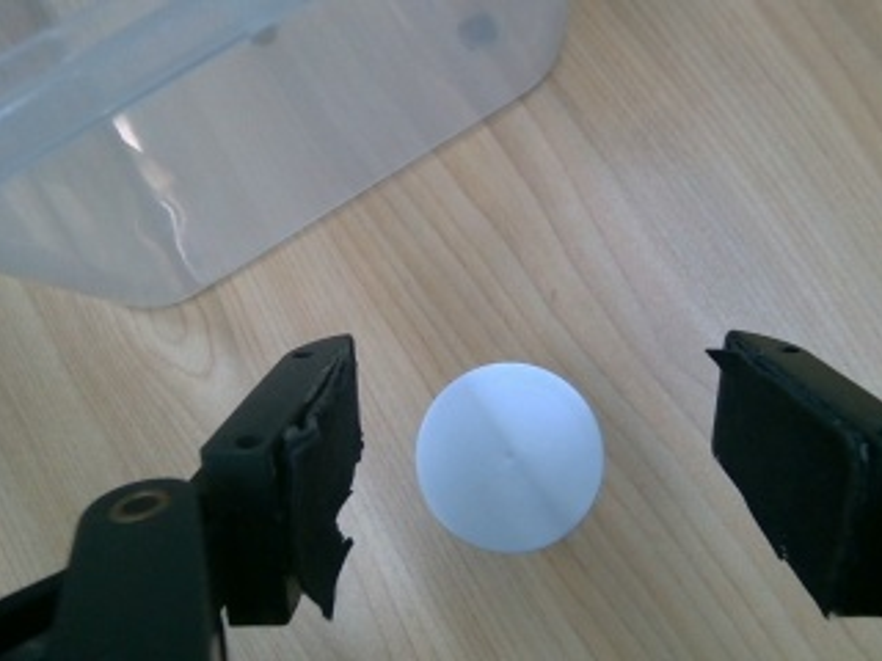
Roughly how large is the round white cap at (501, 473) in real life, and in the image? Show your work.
True size ≈ 3.9 cm
Endpoints: (468, 540), (552, 372)
Size in pixels = √((552 − 468)² + (540 − 372)²) = 188 px
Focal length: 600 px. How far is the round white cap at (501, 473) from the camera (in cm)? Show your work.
Distance from the camera = focal length × true size ÷ size in pixels = 600 × 3.9 ÷ 188 = 12.4 cm
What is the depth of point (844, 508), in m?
0.068
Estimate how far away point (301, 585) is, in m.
0.071
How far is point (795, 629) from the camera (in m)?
0.173
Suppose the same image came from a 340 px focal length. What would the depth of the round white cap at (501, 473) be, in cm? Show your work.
Distance from the camera = focal length × true size ÷ size in pixels = 340 × 3.9 ÷ 188 = 7.1 cm
